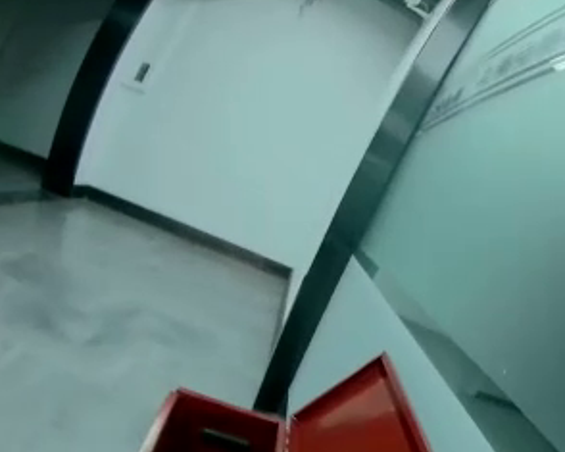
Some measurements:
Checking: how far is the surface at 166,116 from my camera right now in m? 3.3 m
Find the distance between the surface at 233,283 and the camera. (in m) 2.7 m
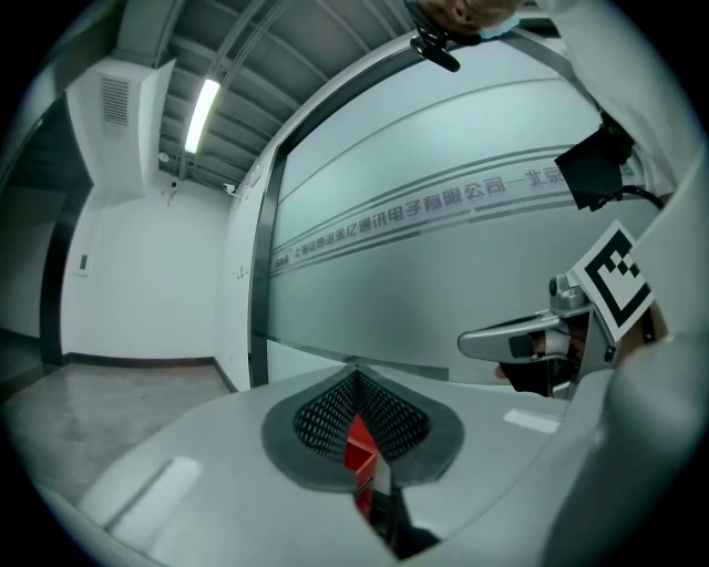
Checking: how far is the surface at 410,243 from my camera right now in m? 0.5 m
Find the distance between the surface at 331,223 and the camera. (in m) 0.8 m
